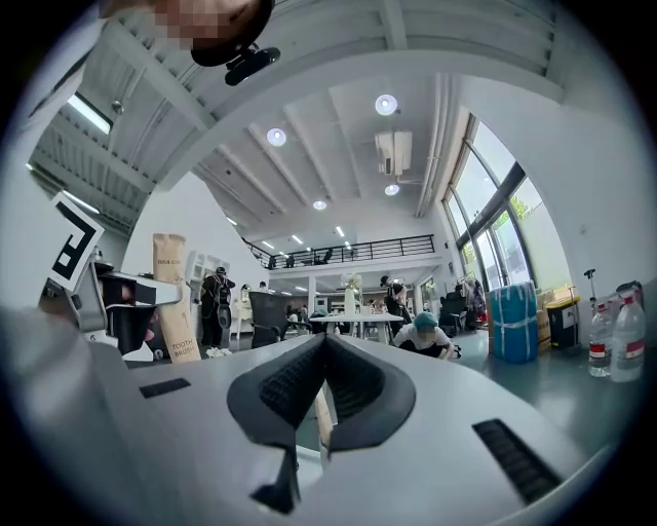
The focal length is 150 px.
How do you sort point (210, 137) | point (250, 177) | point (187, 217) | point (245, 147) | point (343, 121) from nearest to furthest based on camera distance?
point (210, 137) → point (187, 217) → point (343, 121) → point (245, 147) → point (250, 177)

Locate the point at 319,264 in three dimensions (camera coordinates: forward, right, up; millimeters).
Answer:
(6842, -366, -212)

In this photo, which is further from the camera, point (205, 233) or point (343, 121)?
point (343, 121)

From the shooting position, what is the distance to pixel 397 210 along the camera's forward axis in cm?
615.9

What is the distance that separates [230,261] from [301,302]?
535.6cm

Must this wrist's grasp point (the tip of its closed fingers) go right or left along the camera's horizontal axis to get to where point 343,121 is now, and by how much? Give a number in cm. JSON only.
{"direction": "right", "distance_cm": 45.9}

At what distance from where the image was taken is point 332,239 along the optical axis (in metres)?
7.739

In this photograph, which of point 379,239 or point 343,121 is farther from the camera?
point 379,239

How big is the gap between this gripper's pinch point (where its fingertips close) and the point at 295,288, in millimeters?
8492

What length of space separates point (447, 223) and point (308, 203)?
5930 mm

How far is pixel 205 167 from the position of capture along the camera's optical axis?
4564 mm

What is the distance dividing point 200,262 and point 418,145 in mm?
6857

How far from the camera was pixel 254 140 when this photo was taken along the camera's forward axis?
4.189 metres

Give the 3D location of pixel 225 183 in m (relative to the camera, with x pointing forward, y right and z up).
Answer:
(5.592, -4.425, 3.293)

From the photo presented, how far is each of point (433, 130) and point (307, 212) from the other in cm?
607.9

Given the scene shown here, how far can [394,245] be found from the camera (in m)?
5.855

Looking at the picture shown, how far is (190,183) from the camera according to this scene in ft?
8.442

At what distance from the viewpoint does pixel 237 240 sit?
13.488 feet

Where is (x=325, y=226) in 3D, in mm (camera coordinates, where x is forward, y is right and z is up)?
(7025, -97, 1526)

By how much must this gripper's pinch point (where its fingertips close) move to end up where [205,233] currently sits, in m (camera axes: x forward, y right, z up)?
(2.882, -2.780, 0.647)

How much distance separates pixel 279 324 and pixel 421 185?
6.739 m

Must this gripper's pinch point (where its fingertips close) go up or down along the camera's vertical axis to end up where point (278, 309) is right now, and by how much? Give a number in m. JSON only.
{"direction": "down", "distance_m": 0.524}

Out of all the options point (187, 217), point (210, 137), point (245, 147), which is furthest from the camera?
point (245, 147)

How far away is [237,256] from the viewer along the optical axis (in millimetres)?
4014

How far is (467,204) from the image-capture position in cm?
320.3

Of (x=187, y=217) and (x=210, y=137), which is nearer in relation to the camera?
(x=210, y=137)

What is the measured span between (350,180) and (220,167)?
5293mm
